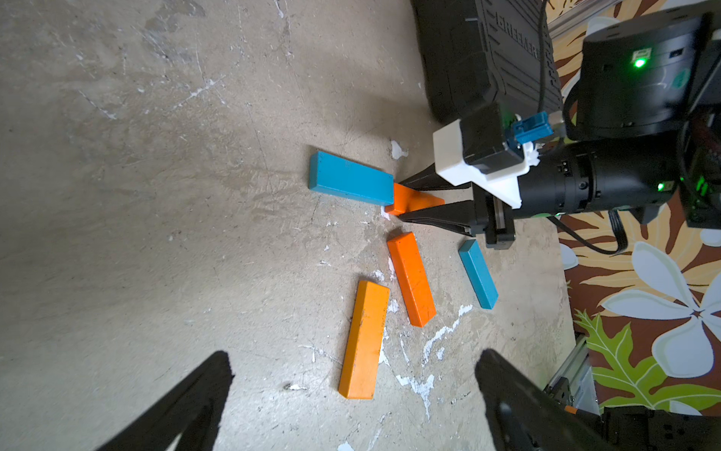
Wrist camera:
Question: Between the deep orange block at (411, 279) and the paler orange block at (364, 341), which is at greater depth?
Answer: the deep orange block

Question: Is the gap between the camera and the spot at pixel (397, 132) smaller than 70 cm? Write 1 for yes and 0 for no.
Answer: 1

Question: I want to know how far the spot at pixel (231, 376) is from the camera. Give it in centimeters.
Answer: 9.9 cm

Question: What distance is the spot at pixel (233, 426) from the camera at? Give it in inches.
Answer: 6.5 in

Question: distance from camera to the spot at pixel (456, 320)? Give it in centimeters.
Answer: 32.8 cm

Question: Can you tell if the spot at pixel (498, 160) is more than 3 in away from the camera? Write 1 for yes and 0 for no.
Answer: 1

